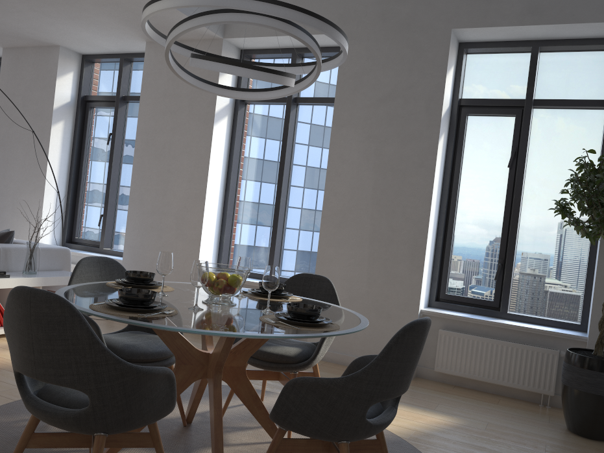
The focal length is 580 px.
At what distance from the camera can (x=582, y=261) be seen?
4801mm

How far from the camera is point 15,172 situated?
7.08 meters

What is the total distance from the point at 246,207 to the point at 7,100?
3.51 meters

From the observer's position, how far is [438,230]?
5196 millimetres

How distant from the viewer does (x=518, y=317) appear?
16.0ft

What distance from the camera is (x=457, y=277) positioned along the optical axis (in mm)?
5227

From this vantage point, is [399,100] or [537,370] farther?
[399,100]

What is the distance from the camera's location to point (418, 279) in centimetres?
491

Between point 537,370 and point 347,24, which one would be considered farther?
point 347,24

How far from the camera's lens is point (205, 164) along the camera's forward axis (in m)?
5.90

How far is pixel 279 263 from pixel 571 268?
109 inches

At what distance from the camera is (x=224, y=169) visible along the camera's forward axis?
613cm

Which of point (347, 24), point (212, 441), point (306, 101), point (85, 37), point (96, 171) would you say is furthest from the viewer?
point (96, 171)

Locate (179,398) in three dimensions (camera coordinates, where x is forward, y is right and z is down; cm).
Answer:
(320, -69, 96)

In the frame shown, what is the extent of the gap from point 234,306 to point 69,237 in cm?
508

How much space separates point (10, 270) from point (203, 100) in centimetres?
246

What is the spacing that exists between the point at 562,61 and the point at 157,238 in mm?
4231

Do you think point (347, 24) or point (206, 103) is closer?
point (347, 24)

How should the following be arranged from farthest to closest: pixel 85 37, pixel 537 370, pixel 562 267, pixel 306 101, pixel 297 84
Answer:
pixel 85 37 → pixel 306 101 → pixel 562 267 → pixel 537 370 → pixel 297 84

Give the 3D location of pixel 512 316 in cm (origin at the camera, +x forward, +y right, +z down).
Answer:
(490, 179, 77)

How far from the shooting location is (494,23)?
475cm

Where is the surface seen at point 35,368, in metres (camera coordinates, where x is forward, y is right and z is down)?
(1.97, -0.91, 0.49)

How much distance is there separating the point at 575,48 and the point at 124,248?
4.80 meters
